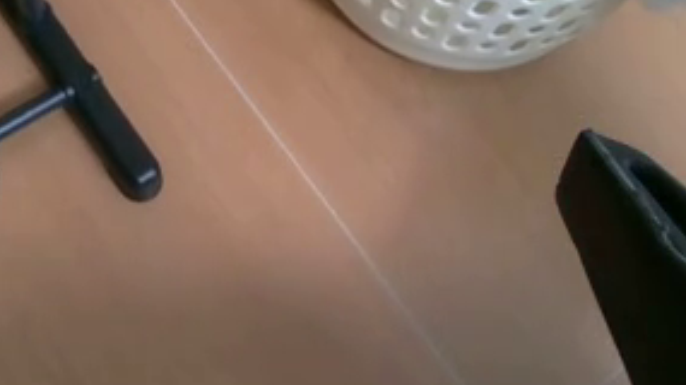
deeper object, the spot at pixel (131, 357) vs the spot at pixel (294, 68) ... the spot at pixel (294, 68)
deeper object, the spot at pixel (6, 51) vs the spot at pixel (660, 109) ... the spot at pixel (660, 109)
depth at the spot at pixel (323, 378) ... 72.0cm
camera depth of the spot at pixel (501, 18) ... 72.5cm
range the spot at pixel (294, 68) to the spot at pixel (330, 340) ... 28.0cm
